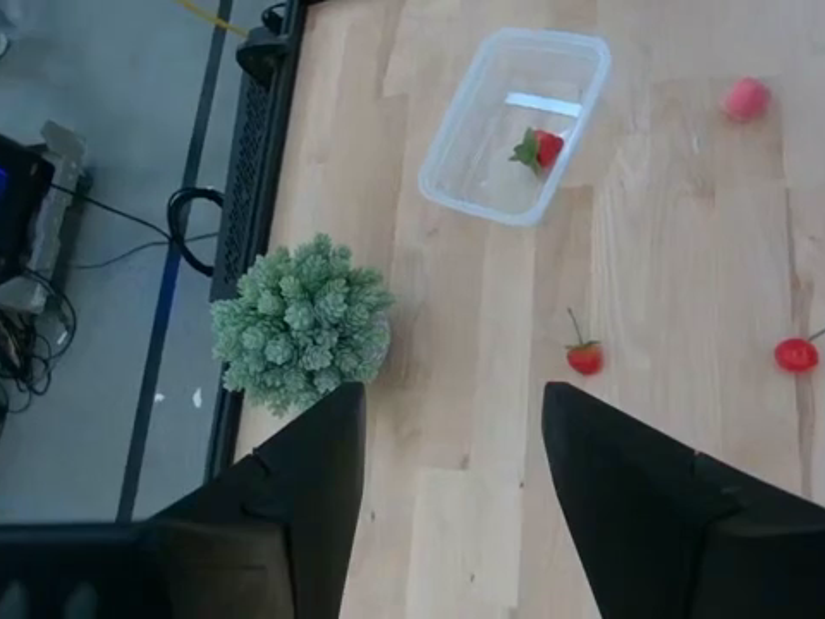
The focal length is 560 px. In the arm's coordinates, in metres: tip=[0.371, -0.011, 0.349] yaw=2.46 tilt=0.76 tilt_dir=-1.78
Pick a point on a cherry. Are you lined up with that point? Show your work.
Cherry: pixel (794, 351)
Where the gripper would land, going straight down: (611, 474)
Error right in the picture ≈ 0.129 m
Error up in the picture ≈ 0.076 m
Picture right, in the arm's axes = (cos(yaw), sin(yaw)) = (cos(2.46), sin(2.46)) = (-0.777, 0.630)
Picture up, in the arm's axes = (-sin(yaw), cos(yaw)) = (-0.630, -0.777)
Move = error right * picture right + error up * picture up = 0.129 * (-0.777, 0.630) + 0.076 * (-0.630, -0.777) = (-0.148, 0.022) m
Goal = tip + move = (0.371, -0.011) + (-0.148, 0.022) = (0.223, 0.011) m
Distance to move = sqrt((-0.148)^2 + 0.022^2) = 0.150 m
Lined up (within 0.02 m)? 0.150 >= 0.02, so no
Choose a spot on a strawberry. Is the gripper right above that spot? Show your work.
Strawberry: pixel (538, 147)
Where the gripper would land, going straight down: (611, 474)
Error right in the picture ≈ -0.027 m
Error up in the picture ≈ 0.271 m
Picture right, in the arm's axes = (cos(yaw), sin(yaw)) = (cos(2.46), sin(2.46)) = (-0.777, 0.630)
Picture up, in the arm's axes = (-sin(yaw), cos(yaw)) = (-0.630, -0.777)
Move = error right * picture right + error up * picture up = -0.027 * (-0.777, 0.630) + 0.271 * (-0.630, -0.777) = (-0.150, -0.228) m
Goal = tip + move = (0.371, -0.011) + (-0.150, -0.228) = (0.221, -0.239) m
Distance to move = sqrt((-0.150)^2 + (-0.228)^2) = 0.273 m
Lined up (within 0.02 m)? 0.273 >= 0.02, so no
